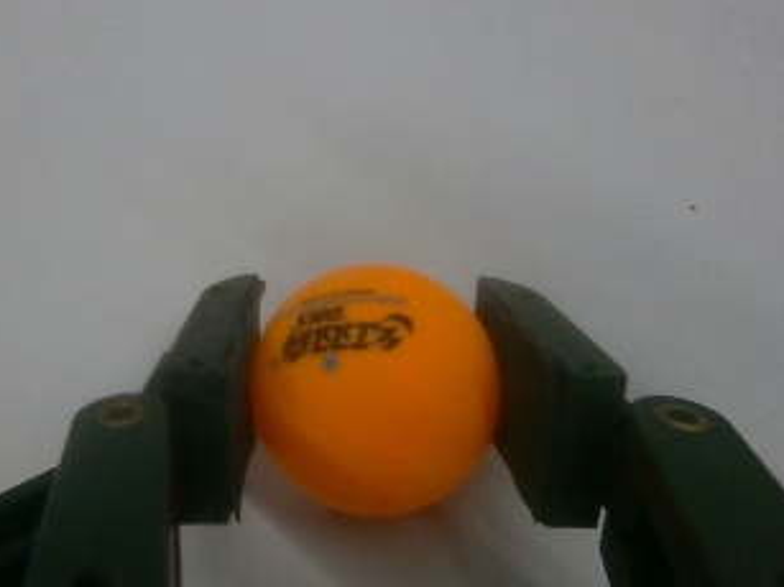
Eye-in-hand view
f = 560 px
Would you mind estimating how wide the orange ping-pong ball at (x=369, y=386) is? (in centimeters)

about 3.5 cm

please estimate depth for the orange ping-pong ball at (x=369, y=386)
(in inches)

about 2.7 in

